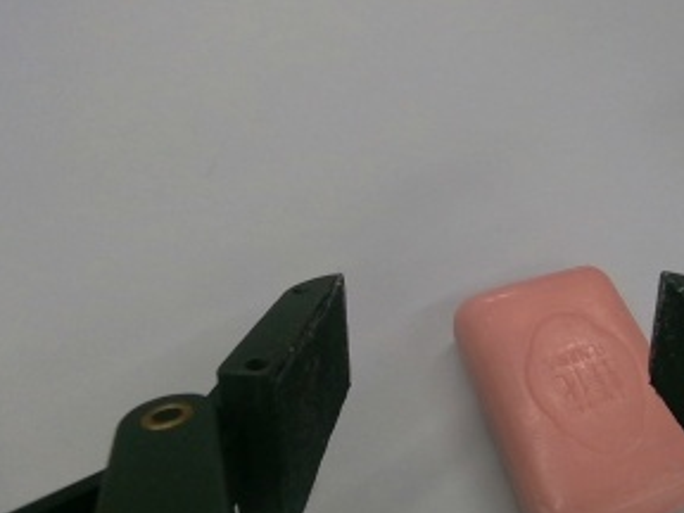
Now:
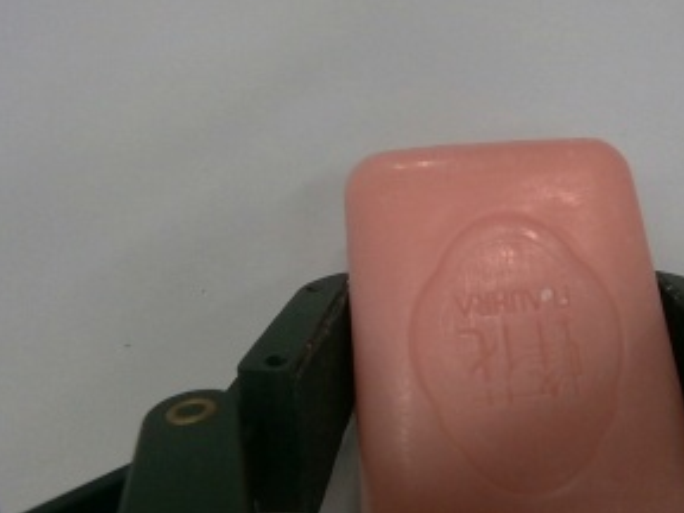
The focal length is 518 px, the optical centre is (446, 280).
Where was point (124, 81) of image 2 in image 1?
[338, 222]
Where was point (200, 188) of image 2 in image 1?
[382, 286]
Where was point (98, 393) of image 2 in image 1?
hidden
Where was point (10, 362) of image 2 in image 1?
hidden
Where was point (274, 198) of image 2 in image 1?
[427, 295]
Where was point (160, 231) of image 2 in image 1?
[358, 309]
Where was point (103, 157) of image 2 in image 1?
[324, 264]
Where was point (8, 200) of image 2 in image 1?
[268, 284]
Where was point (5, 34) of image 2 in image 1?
[271, 192]
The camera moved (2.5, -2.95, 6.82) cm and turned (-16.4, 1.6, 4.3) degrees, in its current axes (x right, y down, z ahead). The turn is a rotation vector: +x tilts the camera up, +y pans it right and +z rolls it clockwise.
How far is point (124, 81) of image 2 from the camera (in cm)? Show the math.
Match in image 1: (338, 222)
Lens distortion: small
With the camera's turn undone = (338, 222) rotated by (16.4, -1.6, -4.3) degrees = (304, 71)
Shift in x = 304 − 124 = 180 px
Pixels from centre = 304 − 446 = -142 px
Depth = (focal length × move right − pixels from centre × move ahead) / shift = (518 × 2.5 − (-142) × 6.82) / 180 = (1295 − (-968.44)) / 180 = 2263.44 / 180 = 12.6 cm
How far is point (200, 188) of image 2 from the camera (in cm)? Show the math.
Match in image 1: (382, 286)
Lens distortion: small
With the camera's turn undone = (382, 286) rotated by (16.4, -1.6, -4.3) degrees = (359, 140)
Shift in x = 359 − 200 = 159 px
Pixels from centre = 359 − 446 = -87 px
Depth = (focal length × move right − pixels from centre × move ahead) / shift = (518 × 2.5 − (-87) × 6.82) / 159 = (1295 − (-593.34)) / 159 = 1888.34 / 159 = 11.9 cm
